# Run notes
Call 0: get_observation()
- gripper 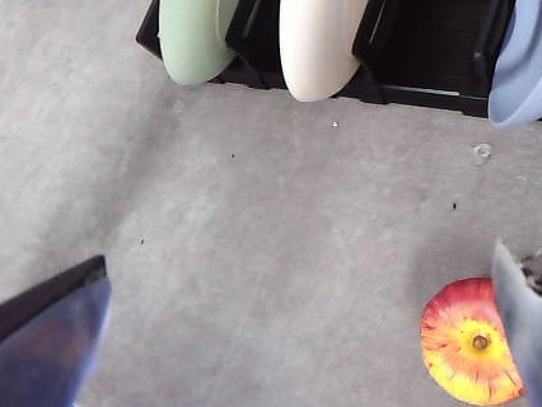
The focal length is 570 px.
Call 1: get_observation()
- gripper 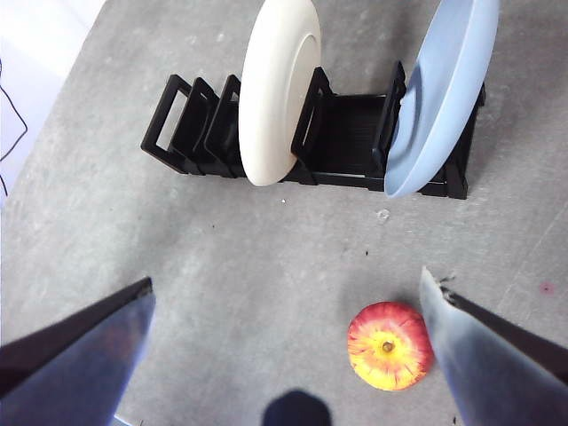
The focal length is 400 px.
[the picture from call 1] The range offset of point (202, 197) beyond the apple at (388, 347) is 24.1 centimeters.
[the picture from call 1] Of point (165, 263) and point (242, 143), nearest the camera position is point (242, 143).
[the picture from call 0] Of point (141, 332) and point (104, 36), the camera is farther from point (104, 36).
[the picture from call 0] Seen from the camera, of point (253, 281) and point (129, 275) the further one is point (129, 275).
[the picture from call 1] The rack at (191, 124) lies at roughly 54.4 centimeters from the camera.
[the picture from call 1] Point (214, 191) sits 55.2 centimeters from the camera.
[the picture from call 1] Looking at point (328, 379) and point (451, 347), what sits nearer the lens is point (451, 347).
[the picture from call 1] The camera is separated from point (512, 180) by 37.6 centimeters.
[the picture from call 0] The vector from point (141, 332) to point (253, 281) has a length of 12.0 centimeters.
